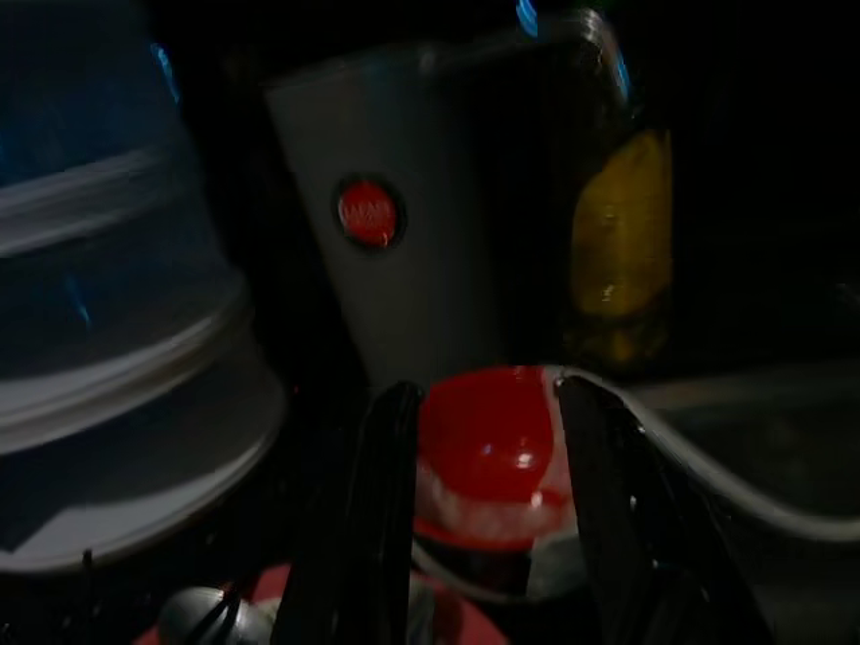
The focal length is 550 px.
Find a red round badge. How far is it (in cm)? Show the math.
Position in the image: (368, 214)
Edge pixels: (368, 179), (368, 246)
Span in the image = 246 - 179 = 67 px
Actual span ≈ 4.1 cm
Distance = focal length * actual span / span in the image = 550 * 4.1 / 67 = 33.7 cm
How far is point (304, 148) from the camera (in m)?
0.326
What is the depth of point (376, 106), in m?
0.307
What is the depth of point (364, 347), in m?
0.400
